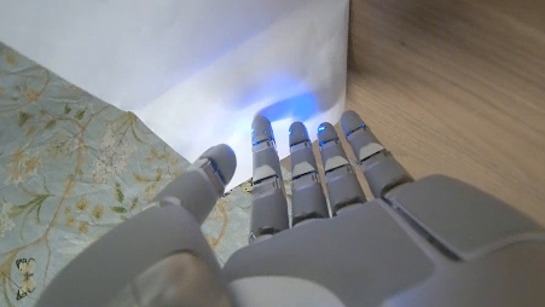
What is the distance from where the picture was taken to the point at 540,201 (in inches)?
7.40

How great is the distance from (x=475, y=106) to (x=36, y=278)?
859mm

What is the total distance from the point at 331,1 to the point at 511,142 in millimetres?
142

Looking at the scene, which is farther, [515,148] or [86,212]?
[86,212]

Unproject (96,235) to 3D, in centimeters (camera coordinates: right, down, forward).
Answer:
(-40.9, 17.5, 65.1)

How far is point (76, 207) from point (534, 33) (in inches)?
32.75

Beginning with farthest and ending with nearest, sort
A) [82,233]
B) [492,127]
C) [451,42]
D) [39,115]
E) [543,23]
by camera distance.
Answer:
[39,115]
[82,233]
[492,127]
[451,42]
[543,23]

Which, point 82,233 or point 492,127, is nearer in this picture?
point 492,127

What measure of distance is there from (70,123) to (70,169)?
12.2cm

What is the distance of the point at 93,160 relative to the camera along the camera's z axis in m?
0.711

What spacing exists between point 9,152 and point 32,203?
16.2 cm

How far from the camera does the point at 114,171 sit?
69.5cm

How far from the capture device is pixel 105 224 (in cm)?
65.5

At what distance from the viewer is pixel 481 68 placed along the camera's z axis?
0.145 meters

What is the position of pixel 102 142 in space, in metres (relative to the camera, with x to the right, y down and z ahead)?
(-0.440, -0.027, 0.725)

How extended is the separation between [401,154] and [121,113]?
28.49 inches

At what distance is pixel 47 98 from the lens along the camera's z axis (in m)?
0.788

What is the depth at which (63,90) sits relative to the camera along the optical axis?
79.0 cm

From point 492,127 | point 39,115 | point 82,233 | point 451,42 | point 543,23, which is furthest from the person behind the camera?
point 39,115

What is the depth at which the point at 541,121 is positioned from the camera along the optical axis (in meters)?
0.145

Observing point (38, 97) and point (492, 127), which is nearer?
point (492, 127)

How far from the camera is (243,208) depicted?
62.6 centimetres

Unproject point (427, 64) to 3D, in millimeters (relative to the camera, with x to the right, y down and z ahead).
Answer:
(98, -52, 167)
